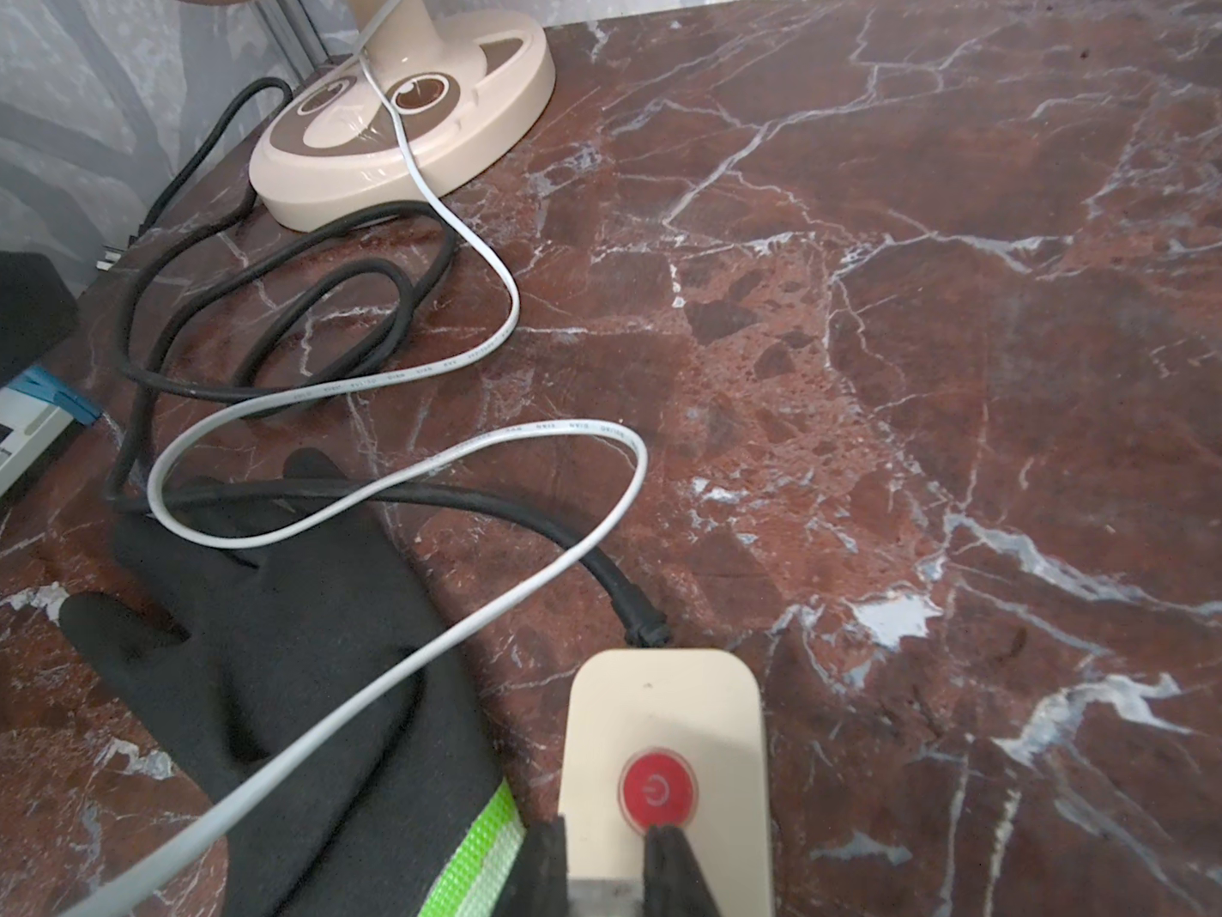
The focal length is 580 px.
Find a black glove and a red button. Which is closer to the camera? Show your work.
Black glove: at (296, 616), depth ≈ 19.8 cm
Red button: at (656, 781), depth ≈ 12.8 cm
Comparison: 12.8 < 19.8
Closer: red button
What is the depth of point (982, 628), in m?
0.154
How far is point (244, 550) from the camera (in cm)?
21.4
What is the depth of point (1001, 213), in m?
0.225
